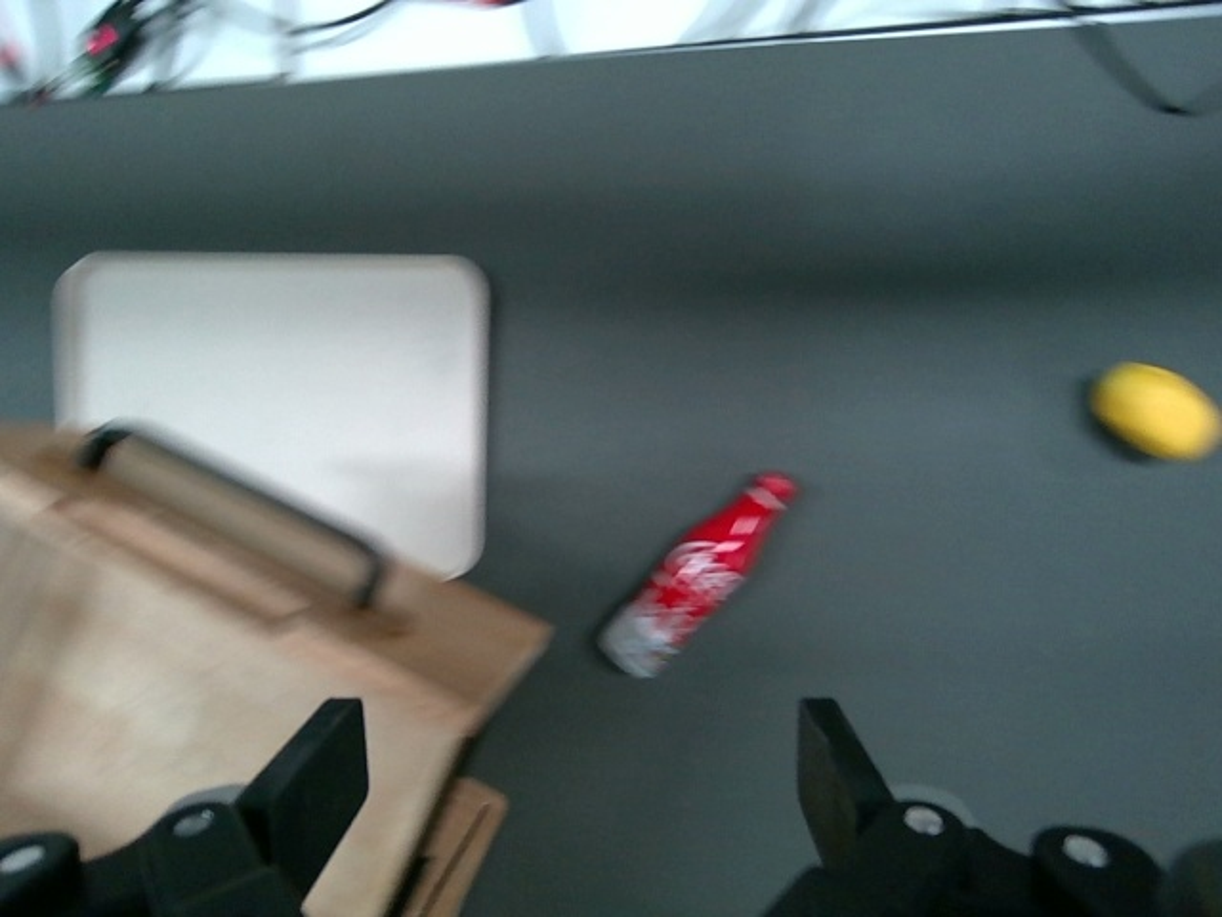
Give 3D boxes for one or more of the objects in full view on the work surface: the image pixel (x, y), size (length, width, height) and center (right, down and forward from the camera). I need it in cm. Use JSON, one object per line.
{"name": "red bottle", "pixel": [711, 560], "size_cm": [19.5, 5.4, 4.2], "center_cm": [7.0, 8.7, 58.1]}

